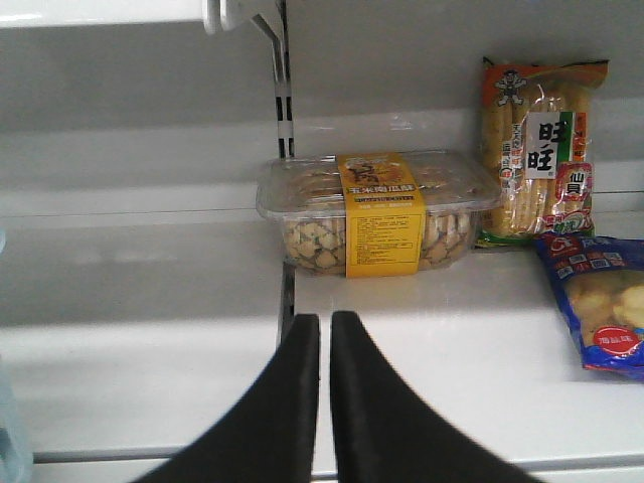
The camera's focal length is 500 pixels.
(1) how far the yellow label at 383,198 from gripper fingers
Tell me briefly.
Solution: Around 0.356 m to the yellow label at 383,198.
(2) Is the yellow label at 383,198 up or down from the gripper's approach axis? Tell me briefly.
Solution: Move the gripper down.
